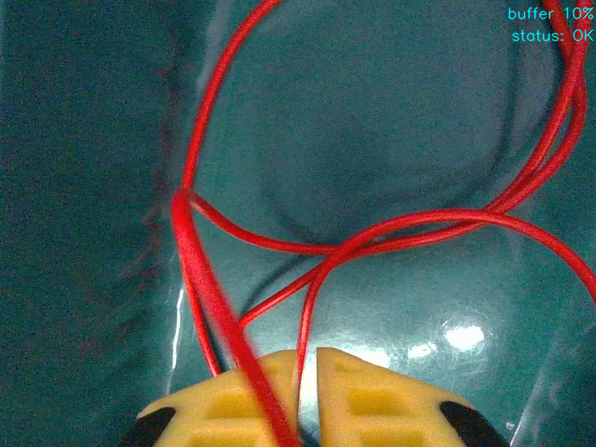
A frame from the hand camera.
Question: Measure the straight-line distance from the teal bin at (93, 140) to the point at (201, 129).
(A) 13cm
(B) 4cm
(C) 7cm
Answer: (B)

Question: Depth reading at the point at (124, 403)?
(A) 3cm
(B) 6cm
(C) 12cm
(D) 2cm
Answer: (C)

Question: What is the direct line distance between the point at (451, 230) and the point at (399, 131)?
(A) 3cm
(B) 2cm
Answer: (A)

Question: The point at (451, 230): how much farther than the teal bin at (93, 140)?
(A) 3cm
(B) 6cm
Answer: (A)

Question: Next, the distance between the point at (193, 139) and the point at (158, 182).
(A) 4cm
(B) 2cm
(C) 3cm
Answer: (B)

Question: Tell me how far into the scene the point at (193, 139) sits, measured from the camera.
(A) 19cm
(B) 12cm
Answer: (B)

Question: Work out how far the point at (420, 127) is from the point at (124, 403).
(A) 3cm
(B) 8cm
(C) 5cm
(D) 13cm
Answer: (D)

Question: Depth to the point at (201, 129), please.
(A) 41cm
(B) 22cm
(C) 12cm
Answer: (C)

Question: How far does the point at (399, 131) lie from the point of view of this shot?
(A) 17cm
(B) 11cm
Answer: (B)

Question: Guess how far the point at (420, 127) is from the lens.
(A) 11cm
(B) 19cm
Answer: (A)

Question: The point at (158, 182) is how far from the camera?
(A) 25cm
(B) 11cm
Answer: (B)

